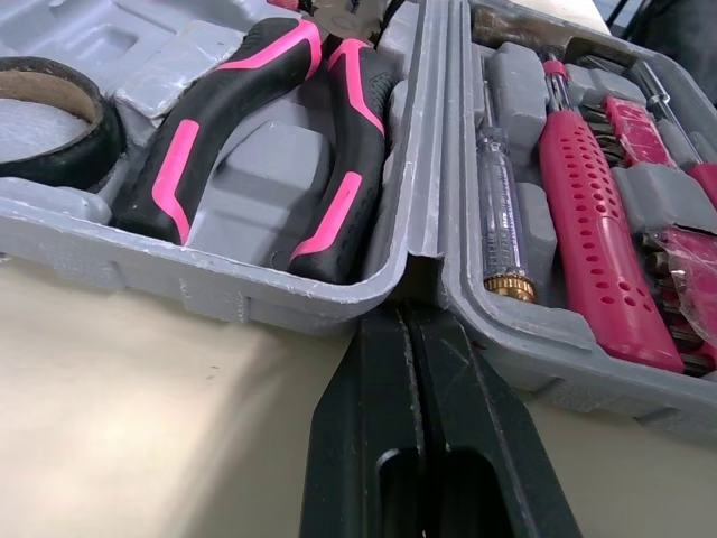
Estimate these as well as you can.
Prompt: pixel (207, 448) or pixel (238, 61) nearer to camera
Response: The closer one is pixel (207, 448).

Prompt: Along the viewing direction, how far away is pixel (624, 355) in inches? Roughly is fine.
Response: That's 4 inches.

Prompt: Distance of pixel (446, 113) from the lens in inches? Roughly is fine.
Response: Roughly 5 inches.

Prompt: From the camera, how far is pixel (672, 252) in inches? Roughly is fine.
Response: 5 inches.

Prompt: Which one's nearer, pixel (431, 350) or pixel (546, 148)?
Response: It looks like pixel (431, 350) is nearer.

